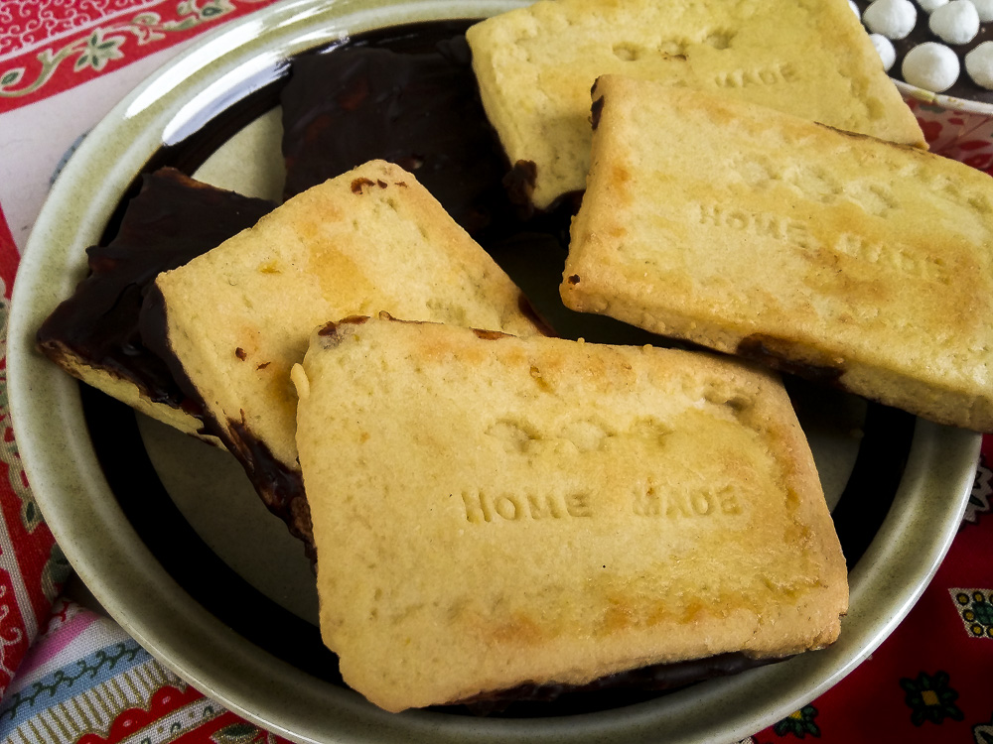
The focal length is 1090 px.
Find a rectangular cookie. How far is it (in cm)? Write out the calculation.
Pixel: (551, 511)
Endpoints: (305, 483), (837, 539)
Span in the image = sqrt((837 - 305)^2 + (539 - 483)^2) = 535 px
Real span: about 7.2 cm
Distance = focal length * real span / span in the image = 1090 * 7.2 / 535 = 14.7 cm
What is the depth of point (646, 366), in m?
0.162
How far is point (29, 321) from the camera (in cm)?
17.5
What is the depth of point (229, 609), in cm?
16.3
